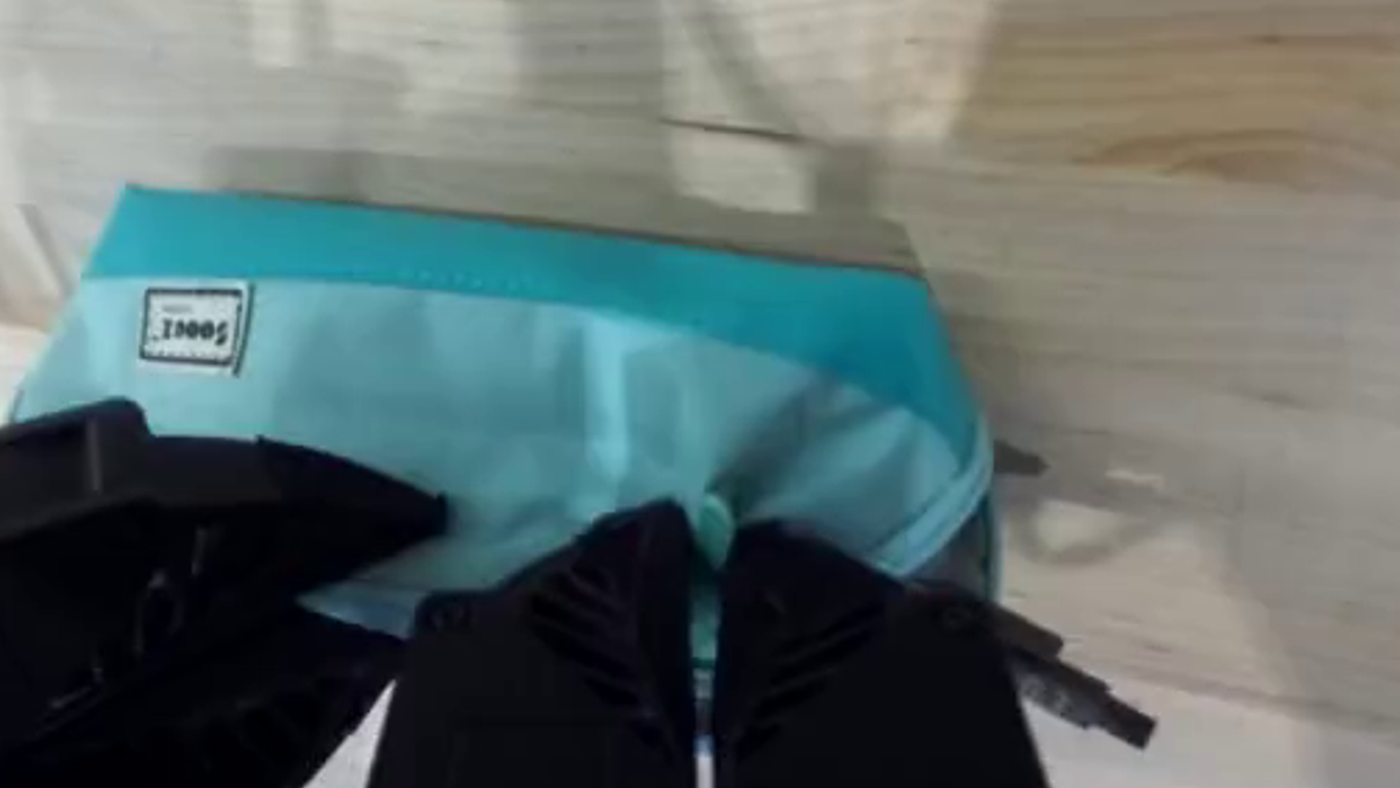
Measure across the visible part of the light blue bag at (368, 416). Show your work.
Physical span ≈ 20.6 cm
Endpoints: (29, 379), (986, 486)
Span in the image = √((986 - 29)² + (486 - 379)²) = 963 px
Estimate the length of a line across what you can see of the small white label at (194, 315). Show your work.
Physical span ≈ 1.6 cm
Endpoints: (191, 363), (197, 288)
Span in the image = √((197 - 191)² + (363 - 288)²) = 75 px
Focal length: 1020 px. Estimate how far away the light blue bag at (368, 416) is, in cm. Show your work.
Depth = focal length · physical span / span in the image = 1020 · 20.6 / 963 = 21.8 cm
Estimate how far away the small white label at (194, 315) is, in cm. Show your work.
Depth = focal length · physical span / span in the image = 1020 · 1.6 / 75 = 21.8 cm
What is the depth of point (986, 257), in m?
0.212
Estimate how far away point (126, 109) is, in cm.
26.0
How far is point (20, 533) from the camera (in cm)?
14.4
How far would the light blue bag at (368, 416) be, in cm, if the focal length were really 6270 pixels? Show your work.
Depth = focal length · physical span / span in the image = 6270 · 20.6 / 963 = 134.1 cm
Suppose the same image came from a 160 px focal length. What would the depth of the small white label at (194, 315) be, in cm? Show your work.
Depth = focal length · physical span / span in the image = 160 · 1.6 / 75 = 3.4 cm
